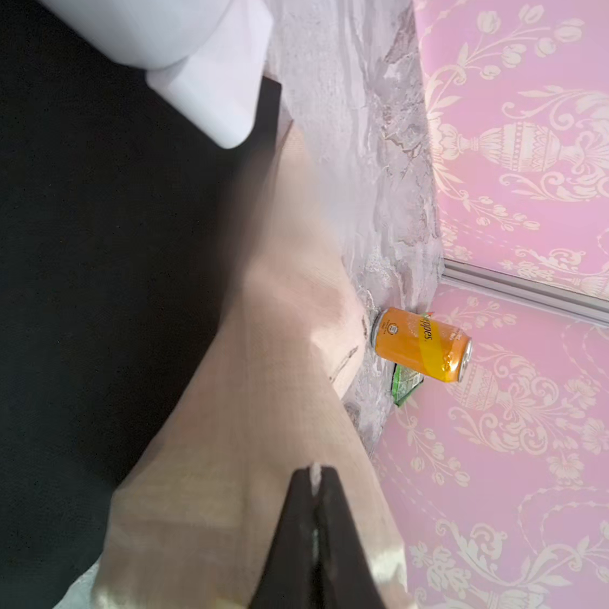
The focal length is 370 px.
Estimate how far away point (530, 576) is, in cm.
55.7
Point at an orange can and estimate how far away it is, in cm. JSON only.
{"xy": [423, 343], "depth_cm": 45.0}
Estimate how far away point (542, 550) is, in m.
0.566
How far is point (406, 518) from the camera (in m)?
0.638
